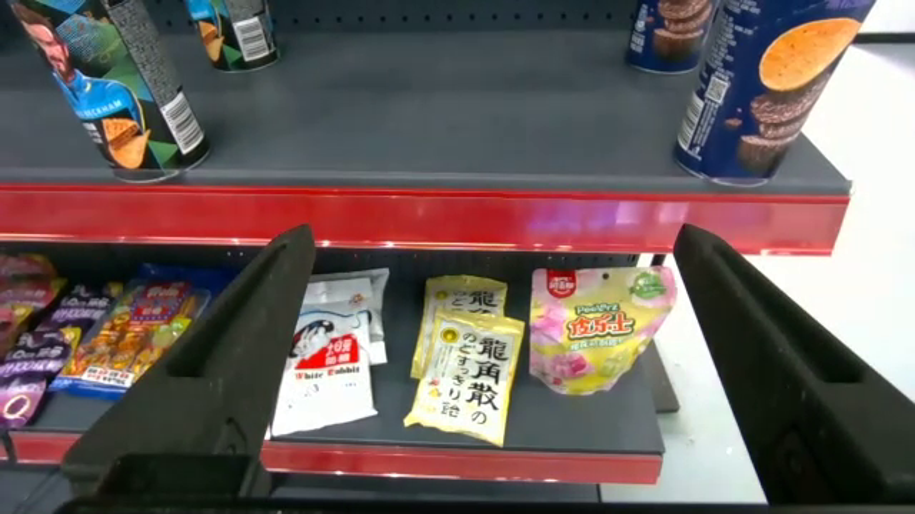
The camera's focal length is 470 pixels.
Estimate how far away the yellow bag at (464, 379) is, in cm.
70.3
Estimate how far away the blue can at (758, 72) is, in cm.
26.2
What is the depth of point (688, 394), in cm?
124.8
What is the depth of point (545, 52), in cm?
46.9
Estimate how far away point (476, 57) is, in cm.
46.1
